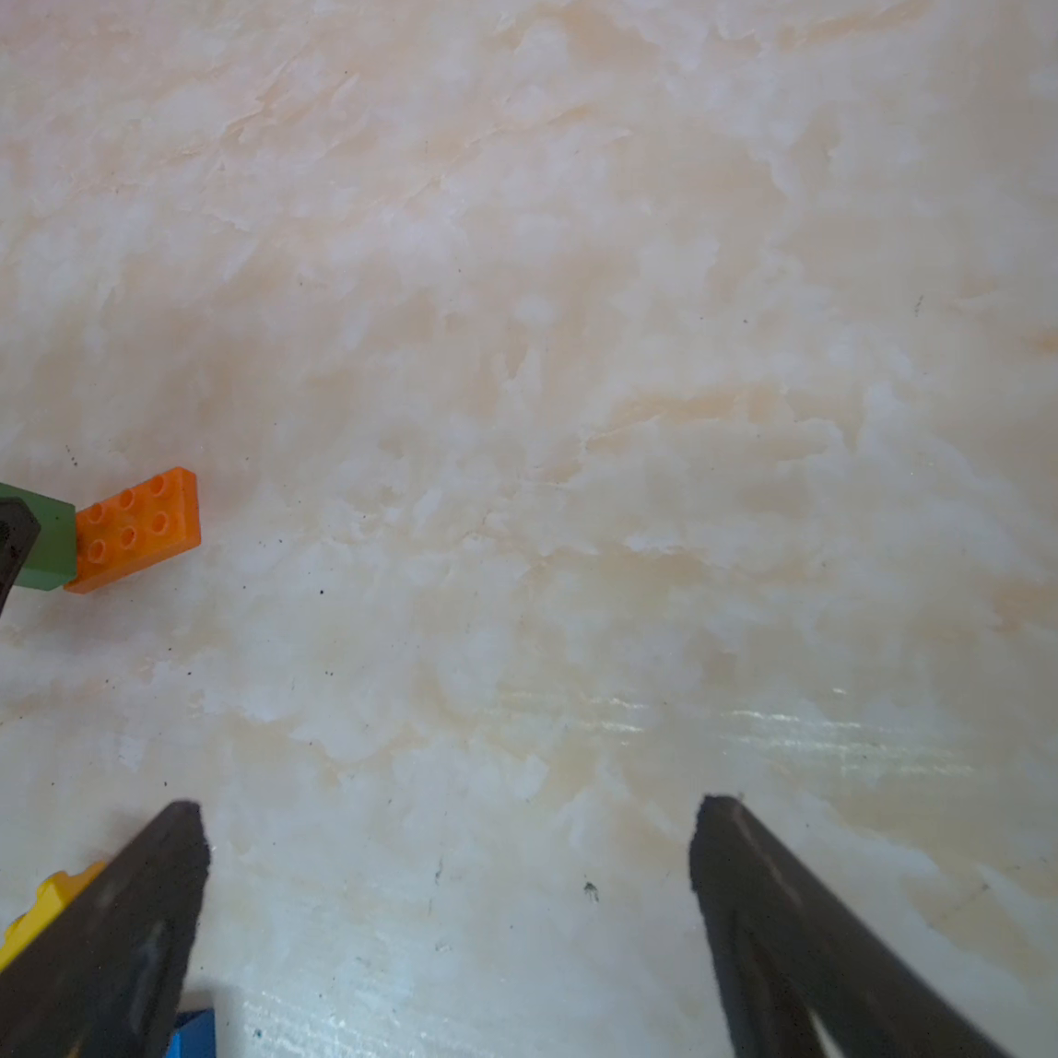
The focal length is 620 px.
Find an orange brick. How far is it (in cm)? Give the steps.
Position in the image: (140, 525)
Edges: (114, 496), (144, 567)
Span in the image = sqrt((144 - 114)^2 + (567 - 496)^2) = 77 px
Actual span ≈ 3.2 cm
Distance from the camera = focal length * actual span / span in the image = 620 * 3.2 / 77 = 25.8 cm
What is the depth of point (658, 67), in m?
0.254
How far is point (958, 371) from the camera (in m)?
0.185
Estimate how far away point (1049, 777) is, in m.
0.152
